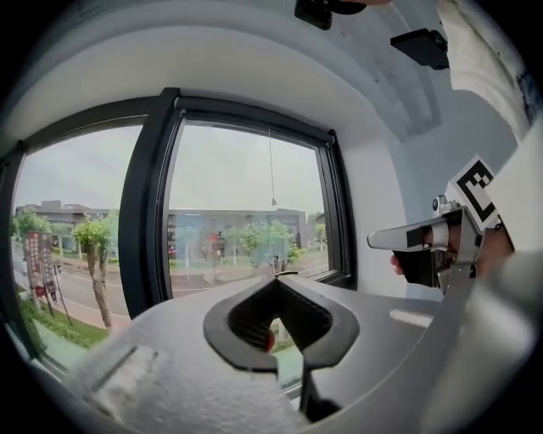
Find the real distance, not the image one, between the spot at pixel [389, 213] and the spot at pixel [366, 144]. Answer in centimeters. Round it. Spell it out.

thirty-five centimetres

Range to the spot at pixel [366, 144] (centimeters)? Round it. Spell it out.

fifty centimetres

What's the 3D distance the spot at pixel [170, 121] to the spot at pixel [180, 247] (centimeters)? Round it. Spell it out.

forty-seven centimetres

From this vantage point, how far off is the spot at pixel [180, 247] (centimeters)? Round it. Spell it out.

thirty-seven centimetres

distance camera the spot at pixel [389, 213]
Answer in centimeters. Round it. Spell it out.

forty-three centimetres

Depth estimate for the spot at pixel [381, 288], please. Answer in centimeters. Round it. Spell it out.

forty-two centimetres

